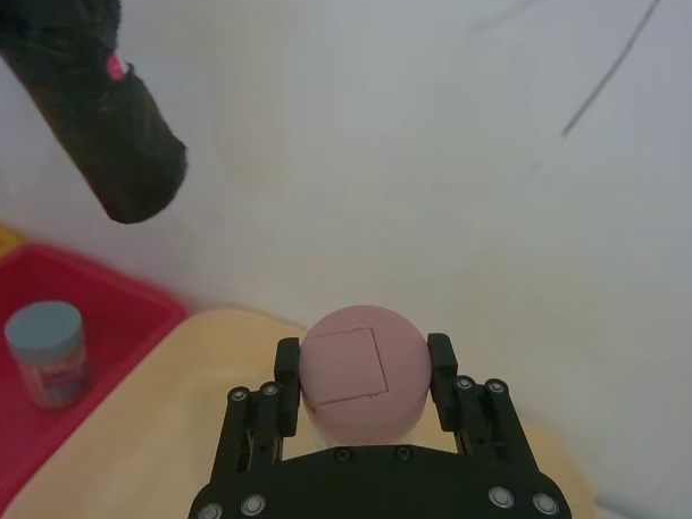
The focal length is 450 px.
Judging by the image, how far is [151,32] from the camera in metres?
0.30

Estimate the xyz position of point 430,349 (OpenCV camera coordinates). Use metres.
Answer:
(0.031, 0.033, 0.164)

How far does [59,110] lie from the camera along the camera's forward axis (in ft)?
0.60

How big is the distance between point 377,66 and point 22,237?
1.210 feet

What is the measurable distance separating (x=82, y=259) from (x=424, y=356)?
0.37 metres

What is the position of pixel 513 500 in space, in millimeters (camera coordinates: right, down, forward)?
(36, 52, 97)

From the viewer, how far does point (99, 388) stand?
311 millimetres

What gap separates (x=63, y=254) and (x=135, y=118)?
10.79 inches

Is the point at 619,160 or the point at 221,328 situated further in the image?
the point at 221,328

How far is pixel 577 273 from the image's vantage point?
296 mm

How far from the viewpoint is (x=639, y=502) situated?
363mm

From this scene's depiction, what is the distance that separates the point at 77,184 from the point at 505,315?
1.262 feet

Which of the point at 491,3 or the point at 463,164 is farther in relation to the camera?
the point at 463,164

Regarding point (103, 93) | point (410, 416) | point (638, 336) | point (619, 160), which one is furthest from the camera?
point (638, 336)

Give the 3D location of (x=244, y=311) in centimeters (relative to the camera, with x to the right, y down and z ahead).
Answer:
(-8.8, 4.6, 39.0)

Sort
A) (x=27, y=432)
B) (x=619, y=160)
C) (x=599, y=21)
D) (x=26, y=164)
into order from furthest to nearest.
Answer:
(x=26, y=164), (x=27, y=432), (x=619, y=160), (x=599, y=21)

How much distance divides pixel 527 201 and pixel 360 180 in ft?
0.36

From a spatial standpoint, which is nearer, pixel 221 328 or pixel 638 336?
pixel 638 336

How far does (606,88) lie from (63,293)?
471 mm

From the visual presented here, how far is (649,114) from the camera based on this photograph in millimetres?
241

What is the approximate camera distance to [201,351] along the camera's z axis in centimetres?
39.8

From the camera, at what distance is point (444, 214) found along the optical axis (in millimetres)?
306

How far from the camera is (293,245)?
0.36 metres
